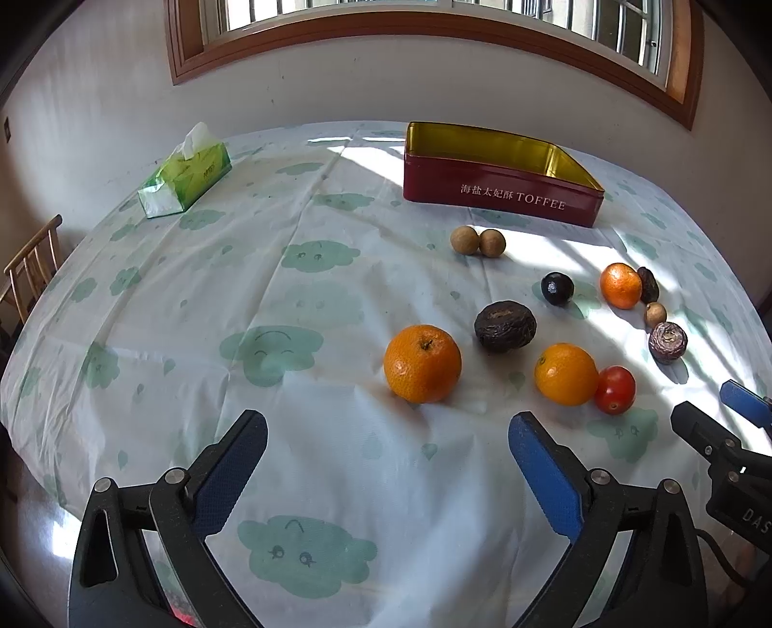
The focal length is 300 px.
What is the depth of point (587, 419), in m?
0.146
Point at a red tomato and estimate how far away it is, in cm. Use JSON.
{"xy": [615, 395], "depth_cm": 13.4}
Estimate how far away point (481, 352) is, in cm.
17.8
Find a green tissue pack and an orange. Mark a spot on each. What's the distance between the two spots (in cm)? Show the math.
Green tissue pack: at (199, 162), depth ~ 31.7 cm
Orange: at (422, 361), depth ~ 14.2 cm
Gap in the image plane ~ 38.5 cm
Depth gap = 31.7 - 14.2 = 17.5 cm
Distance = sqrt(gap in the image plane**2 + depth gap**2) = sqrt(38.5**2 + 17.5**2) = 42.3 cm
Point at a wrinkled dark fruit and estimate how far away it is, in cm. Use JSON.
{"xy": [505, 325], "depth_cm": 15.6}
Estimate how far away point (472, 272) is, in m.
0.224
